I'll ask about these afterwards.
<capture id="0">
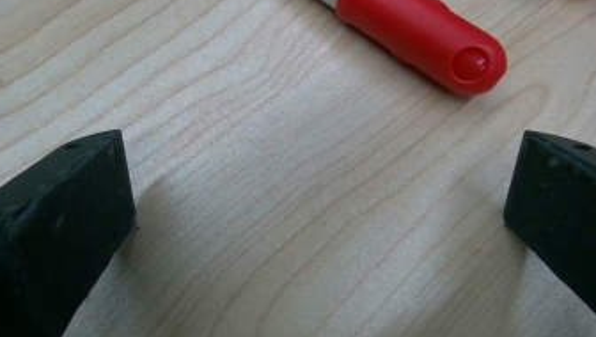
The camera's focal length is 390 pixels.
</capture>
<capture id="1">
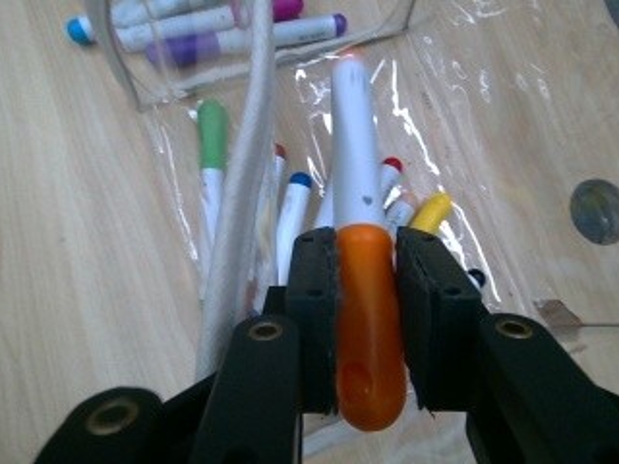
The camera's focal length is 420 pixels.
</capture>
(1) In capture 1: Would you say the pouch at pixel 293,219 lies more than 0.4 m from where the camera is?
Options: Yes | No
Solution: No
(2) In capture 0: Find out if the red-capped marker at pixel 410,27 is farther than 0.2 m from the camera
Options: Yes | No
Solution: No
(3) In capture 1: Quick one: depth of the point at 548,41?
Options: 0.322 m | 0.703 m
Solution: 0.322 m
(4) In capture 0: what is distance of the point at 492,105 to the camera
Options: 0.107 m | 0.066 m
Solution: 0.107 m
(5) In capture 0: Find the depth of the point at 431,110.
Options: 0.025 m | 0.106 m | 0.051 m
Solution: 0.106 m
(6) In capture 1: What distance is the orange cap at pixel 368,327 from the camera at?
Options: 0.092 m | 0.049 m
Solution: 0.092 m
